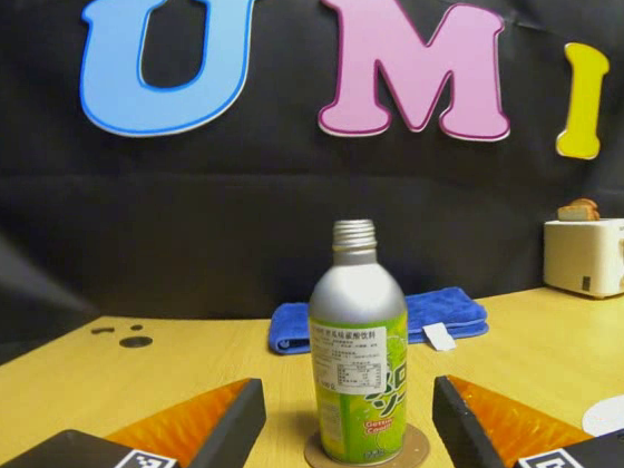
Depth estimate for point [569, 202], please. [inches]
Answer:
Around 22.5 inches.
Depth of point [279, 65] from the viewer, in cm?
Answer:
48.2 centimeters or so.
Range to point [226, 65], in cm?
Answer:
The camera is 47.1 centimeters from point [226, 65].
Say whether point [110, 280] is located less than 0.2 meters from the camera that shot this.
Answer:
No
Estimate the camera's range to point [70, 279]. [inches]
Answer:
Somewhere near 20.4 inches.
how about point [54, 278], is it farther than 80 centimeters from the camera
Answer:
No
